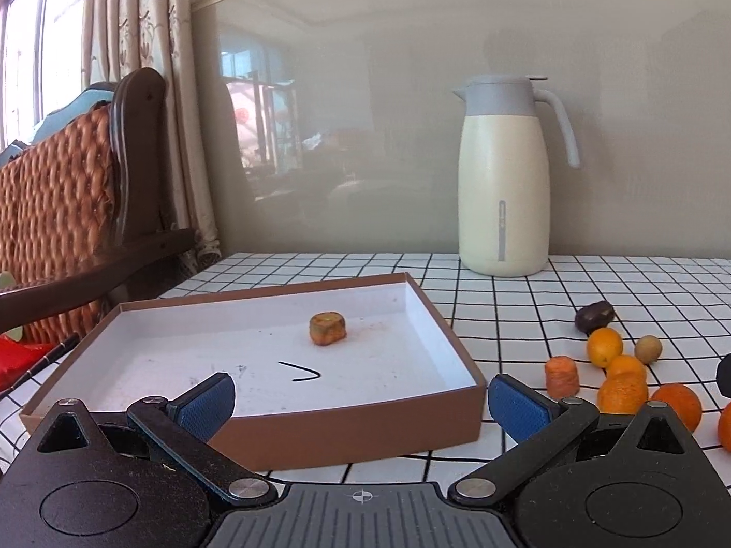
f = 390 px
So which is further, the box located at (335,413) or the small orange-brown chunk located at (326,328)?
The small orange-brown chunk

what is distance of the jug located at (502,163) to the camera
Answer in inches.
17.4 inches

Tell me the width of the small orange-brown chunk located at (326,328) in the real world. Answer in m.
0.033 meters

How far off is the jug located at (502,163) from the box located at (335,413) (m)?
0.374 meters

